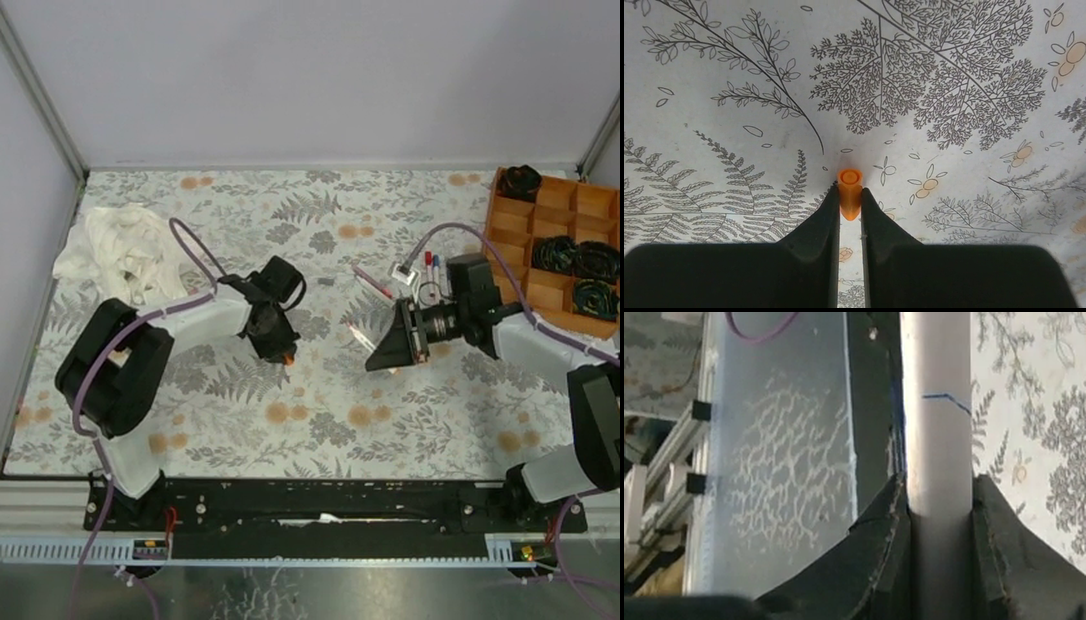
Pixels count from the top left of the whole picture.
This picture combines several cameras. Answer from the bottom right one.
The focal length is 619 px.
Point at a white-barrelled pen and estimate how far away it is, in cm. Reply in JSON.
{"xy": [936, 388], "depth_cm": 10.8}
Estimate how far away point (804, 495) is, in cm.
54.1
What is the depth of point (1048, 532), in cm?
30.5
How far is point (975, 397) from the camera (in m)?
0.374
